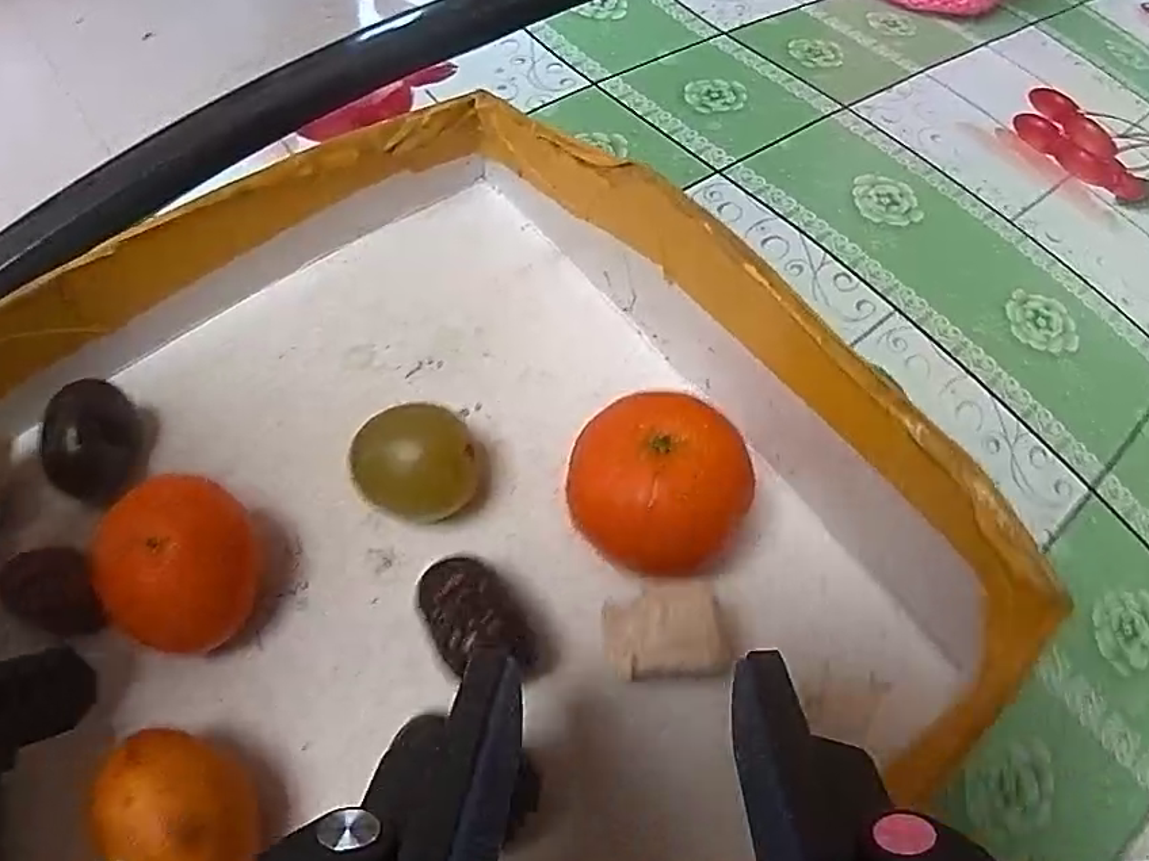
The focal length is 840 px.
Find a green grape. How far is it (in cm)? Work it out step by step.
Location: (419, 463)
Endpoints: (415, 404), (415, 520)
Size in pixels = 520 - 404 = 116 px
Real size ≈ 2.3 cm
Distance from the camera = focal length * real size / size in pixels = 840 * 2.3 / 116 = 16.7 cm
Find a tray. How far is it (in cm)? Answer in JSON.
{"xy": [478, 261], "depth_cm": 20.4}
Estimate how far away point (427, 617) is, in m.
0.15
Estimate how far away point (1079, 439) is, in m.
0.18
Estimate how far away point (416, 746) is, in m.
0.09
